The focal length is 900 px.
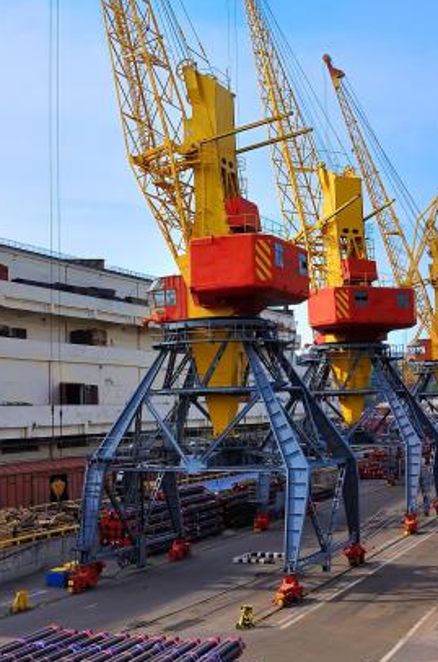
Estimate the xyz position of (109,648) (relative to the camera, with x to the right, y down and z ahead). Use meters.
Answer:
(-2.04, 5.92, 16.76)

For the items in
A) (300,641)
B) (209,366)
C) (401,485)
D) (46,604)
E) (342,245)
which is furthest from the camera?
(401,485)

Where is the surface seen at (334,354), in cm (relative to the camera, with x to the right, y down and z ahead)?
(654, 134, 5138)

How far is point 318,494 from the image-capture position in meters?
59.2

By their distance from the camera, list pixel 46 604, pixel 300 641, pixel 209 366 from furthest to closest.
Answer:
pixel 209 366, pixel 46 604, pixel 300 641

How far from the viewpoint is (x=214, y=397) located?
121ft

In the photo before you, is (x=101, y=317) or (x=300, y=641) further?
(x=101, y=317)

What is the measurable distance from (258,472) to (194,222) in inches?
429

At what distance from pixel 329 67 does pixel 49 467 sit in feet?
156

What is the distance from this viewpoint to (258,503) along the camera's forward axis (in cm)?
4925

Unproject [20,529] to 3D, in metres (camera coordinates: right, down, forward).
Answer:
(-8.41, 8.37, 37.74)

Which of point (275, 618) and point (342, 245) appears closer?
point (275, 618)

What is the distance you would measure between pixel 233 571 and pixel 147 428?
29667 mm

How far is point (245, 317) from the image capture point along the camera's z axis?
3579cm

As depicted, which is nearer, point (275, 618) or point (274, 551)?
point (275, 618)

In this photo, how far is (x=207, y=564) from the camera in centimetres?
3738

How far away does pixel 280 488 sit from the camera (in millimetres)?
54725

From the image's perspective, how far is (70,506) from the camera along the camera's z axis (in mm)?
42984

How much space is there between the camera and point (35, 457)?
53642 mm

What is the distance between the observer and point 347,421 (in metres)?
52.6

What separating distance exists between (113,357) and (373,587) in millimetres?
32252

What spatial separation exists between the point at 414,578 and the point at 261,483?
49.8 feet

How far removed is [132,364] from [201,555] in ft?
80.1
